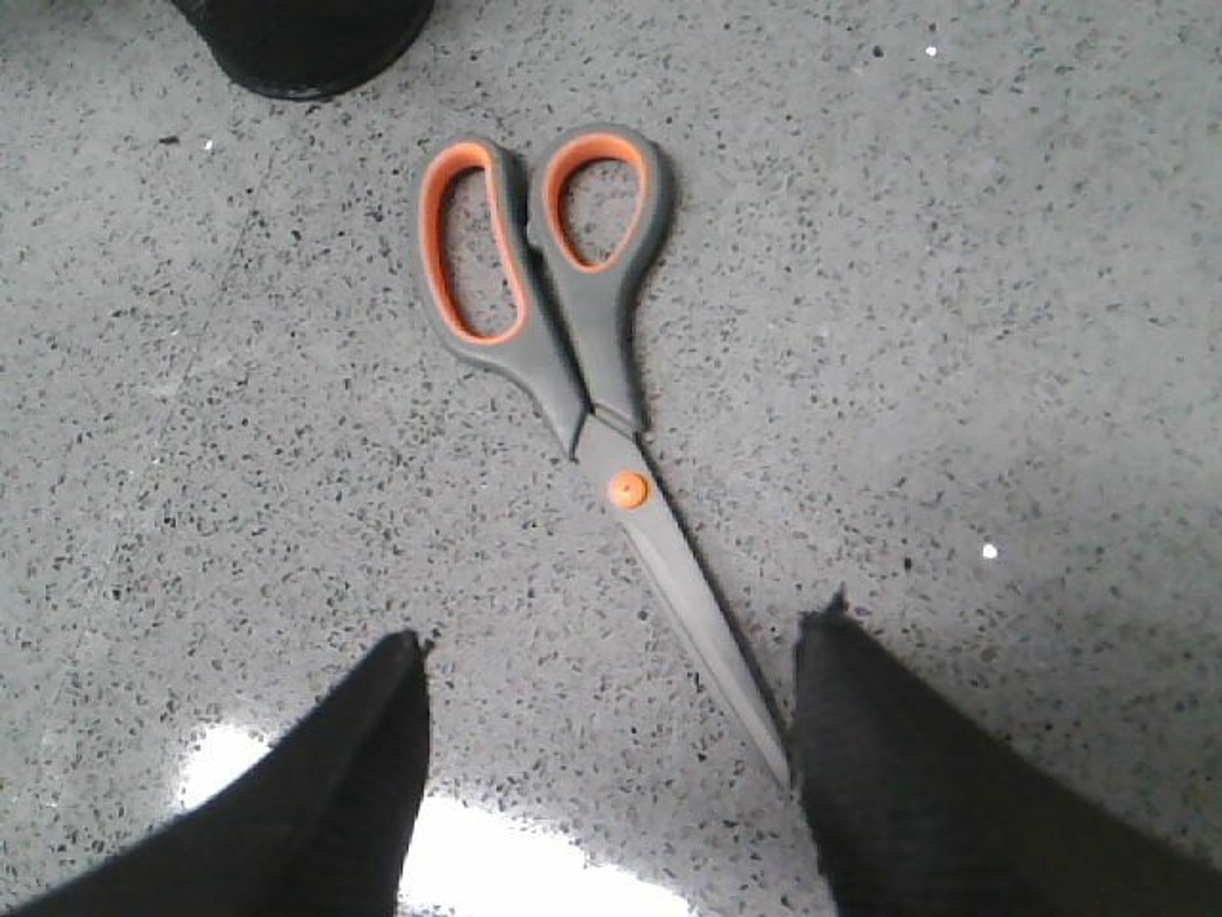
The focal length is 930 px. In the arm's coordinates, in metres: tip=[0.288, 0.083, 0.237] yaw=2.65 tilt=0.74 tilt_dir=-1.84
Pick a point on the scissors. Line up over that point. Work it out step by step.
Scissors: at (566, 342)
Where the gripper would land: (723, 738)
Gap right in the picture: about -0.037 m
Gap up in the picture: about 0.106 m
Picture right, in the arm's axes = (cos(yaw), sin(yaw)) = (cos(2.65), sin(2.65)) = (-0.882, 0.472)
Picture up, in the arm's axes = (-sin(yaw), cos(yaw)) = (-0.472, -0.882)
Move = gap right * picture right + gap up * picture up = -0.037 * (-0.882, 0.472) + 0.106 * (-0.472, -0.882) = (-0.017, -0.111) m
New position = tip + move = (0.288, 0.083) + (-0.017, -0.111) = (0.271, -0.028) m
Distance to move = sqrt((-0.017)^2 + (-0.111)^2) = 0.112 m
Lined up before the move (within 0.02 m)? 0.112 >= 0.02, so no
